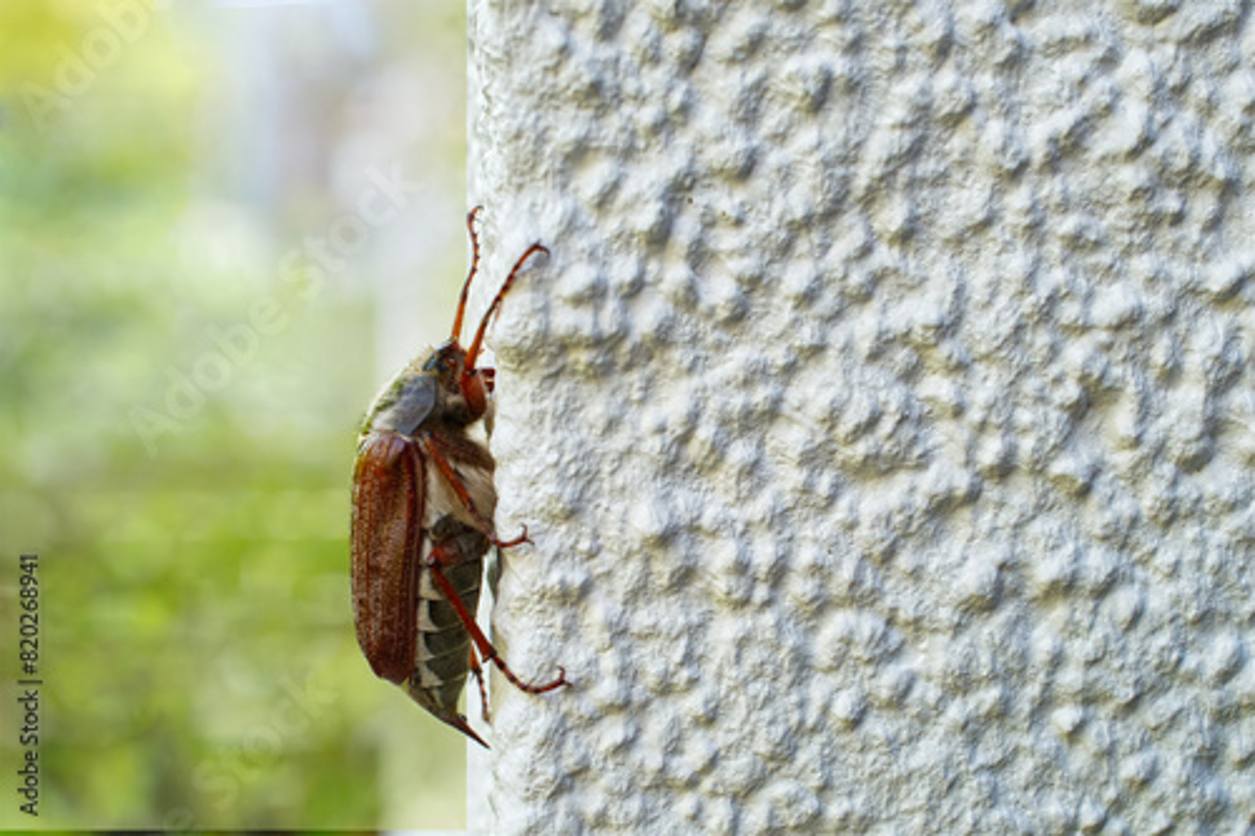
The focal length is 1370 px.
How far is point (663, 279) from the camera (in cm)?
7.7
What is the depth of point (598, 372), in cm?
7.7
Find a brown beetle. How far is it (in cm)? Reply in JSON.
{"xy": [432, 520], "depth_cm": 9.2}
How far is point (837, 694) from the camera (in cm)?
7.9
